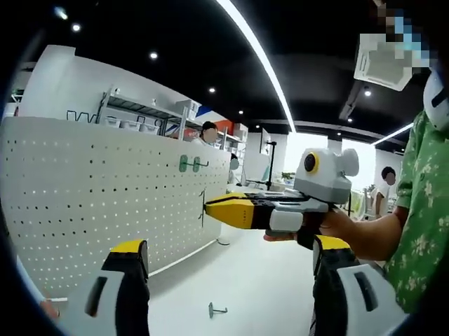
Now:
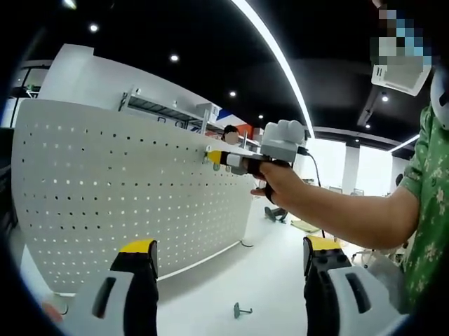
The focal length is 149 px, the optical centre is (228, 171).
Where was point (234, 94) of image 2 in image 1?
[214, 90]
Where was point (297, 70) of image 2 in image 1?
[277, 66]
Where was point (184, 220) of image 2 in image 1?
[161, 220]
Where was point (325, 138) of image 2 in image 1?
[307, 132]
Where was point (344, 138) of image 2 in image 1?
[326, 132]
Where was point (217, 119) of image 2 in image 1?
[197, 116]
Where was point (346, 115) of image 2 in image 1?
[328, 109]
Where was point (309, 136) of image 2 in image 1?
[290, 130]
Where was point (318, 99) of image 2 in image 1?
[299, 94]
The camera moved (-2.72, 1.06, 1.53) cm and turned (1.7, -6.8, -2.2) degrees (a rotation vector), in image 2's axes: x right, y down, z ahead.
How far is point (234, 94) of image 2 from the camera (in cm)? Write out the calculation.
Match in image 1: (214, 90)
Lens distortion: too large to triangulate
Depth by eye ~ 347.5 cm
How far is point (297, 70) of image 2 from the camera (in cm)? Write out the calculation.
Match in image 1: (277, 66)
Lens distortion: too large to triangulate
Depth by eye ~ 205.8 cm
